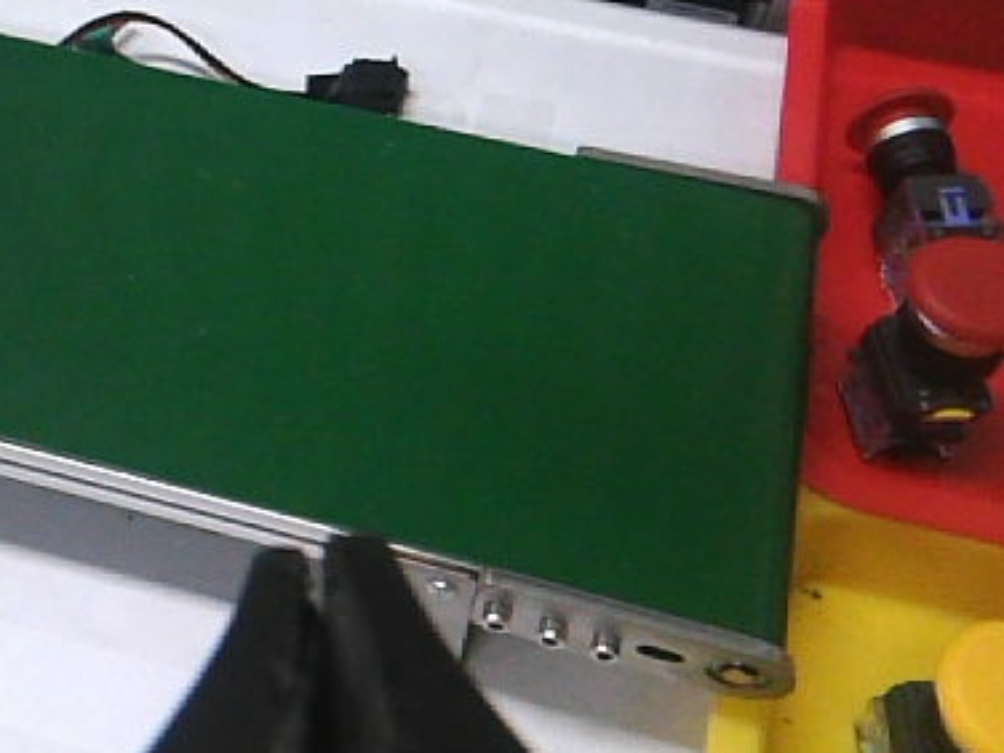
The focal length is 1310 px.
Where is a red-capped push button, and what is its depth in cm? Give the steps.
Position in the image: (978, 297)
Opposite edges: (975, 238), (975, 356)
Size in pixels = 356 - 238 = 118 px
Physical size: about 3.7 cm
Depth = focal length * physical size / size in pixels = 1310 * 3.7 / 118 = 41.1 cm
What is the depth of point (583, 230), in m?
0.41
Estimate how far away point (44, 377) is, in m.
0.38
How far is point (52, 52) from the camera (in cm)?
45.0
